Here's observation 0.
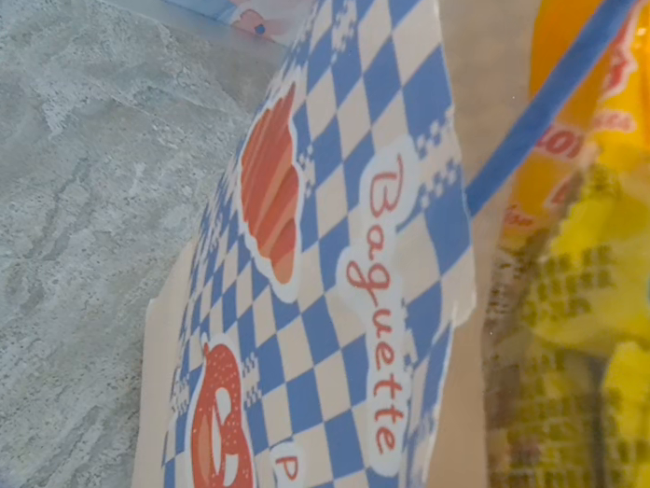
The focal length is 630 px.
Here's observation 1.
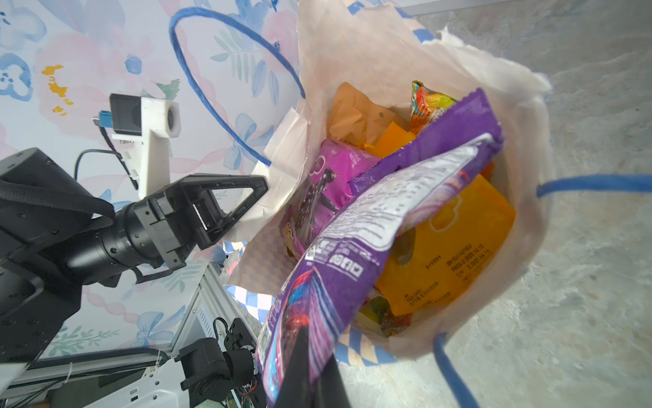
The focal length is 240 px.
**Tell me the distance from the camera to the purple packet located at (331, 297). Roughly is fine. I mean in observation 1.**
I'd estimate 8 cm.

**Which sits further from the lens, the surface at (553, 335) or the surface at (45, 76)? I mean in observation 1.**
The surface at (45, 76) is further.

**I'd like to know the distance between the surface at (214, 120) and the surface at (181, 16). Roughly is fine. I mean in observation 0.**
It comes to 10 cm.

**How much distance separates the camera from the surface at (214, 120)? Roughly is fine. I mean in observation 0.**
The surface at (214, 120) sits about 45 cm away.

